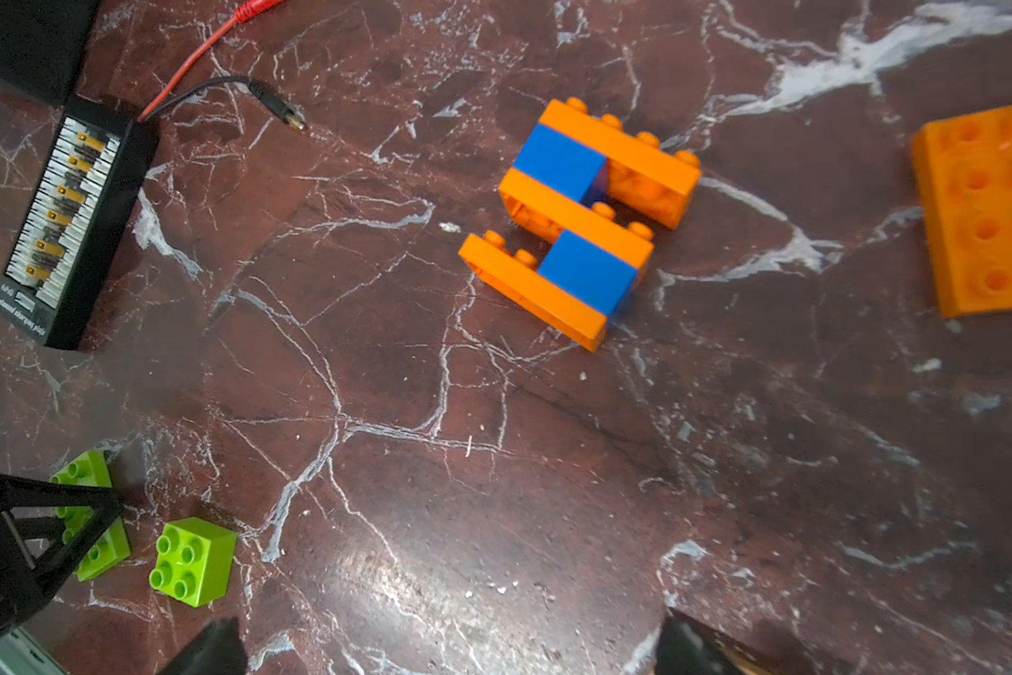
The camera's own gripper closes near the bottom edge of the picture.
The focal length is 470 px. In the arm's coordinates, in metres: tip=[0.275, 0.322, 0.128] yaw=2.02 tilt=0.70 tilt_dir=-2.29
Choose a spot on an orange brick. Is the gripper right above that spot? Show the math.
Orange brick: pixel (999, 207)
Spot straight below the gripper: (531, 545)
Offset right in the picture ≈ 0.159 m
Offset up in the picture ≈ 0.113 m
Picture right, in the arm's axes = (cos(yaw), sin(yaw)) = (cos(2.02), sin(2.02)) = (-0.434, 0.901)
Picture up, in the arm's axes = (-sin(yaw), cos(yaw)) = (-0.901, -0.434)
Move = offset right · picture right + offset up · picture up = 0.159 · (-0.434, 0.901) + 0.113 · (-0.901, -0.434) = (-0.171, 0.094) m
Target = tip + move = (0.275, 0.322) + (-0.171, 0.094) = (0.104, 0.416) m
Length of the move = √((-0.171)² + 0.094²) = 0.195 m
Lined up (within 0.02 m)? 0.195 ≥ 0.02, so no
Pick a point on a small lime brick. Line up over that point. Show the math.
Small lime brick: pixel (191, 560)
Spot straight below the gripper: (531, 545)
Offset right in the picture ≈ -0.164 m
Offset up in the picture ≈ -0.013 m
Picture right, in the arm's axes = (cos(yaw), sin(yaw)) = (cos(2.02), sin(2.02)) = (-0.434, 0.901)
Picture up, in the arm's axes = (-sin(yaw), cos(yaw)) = (-0.901, -0.434)
Move = offset right · picture right + offset up · picture up = -0.164 · (-0.434, 0.901) + (-0.013) · (-0.901, -0.434) = (0.083, -0.142) m
Target = tip + move = (0.275, 0.322) + (0.083, -0.142) = (0.358, 0.180) m
Length of the move = √(0.083² + (-0.142)²) = 0.164 m
Lined up already (within 0.02 m)? 0.164 ≥ 0.02, so no
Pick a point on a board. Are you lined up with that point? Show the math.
Board: pixel (75, 223)
Spot straight below the gripper: (531, 545)
Offset right in the picture ≈ -0.275 m
Offset up in the picture ≈ 0.166 m
Picture right, in the arm's axes = (cos(yaw), sin(yaw)) = (cos(2.02), sin(2.02)) = (-0.434, 0.901)
Picture up, in the arm's axes = (-sin(yaw), cos(yaw)) = (-0.901, -0.434)
Move = offset right · picture right + offset up · picture up = -0.275 · (-0.434, 0.901) + 0.166 · (-0.901, -0.434) = (-0.030, -0.320) m
Target = tip + move = (0.275, 0.322) + (-0.030, -0.320) = (0.245, 0.002) m
Length of the move = √((-0.030)² + (-0.320)²) = 0.321 m
Lined up (within 0.02 m)? 0.321 ≥ 0.02, so no
